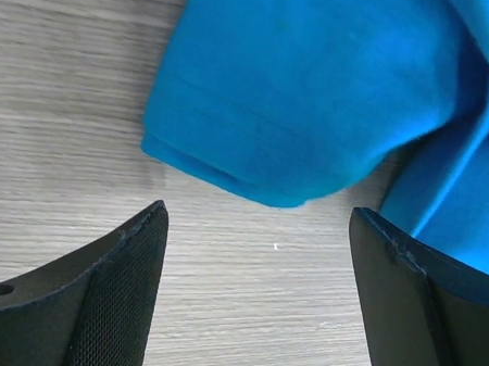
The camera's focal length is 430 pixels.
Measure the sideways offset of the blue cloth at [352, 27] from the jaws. 1.1 inches to the right.
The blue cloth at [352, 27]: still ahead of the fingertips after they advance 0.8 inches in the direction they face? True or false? true
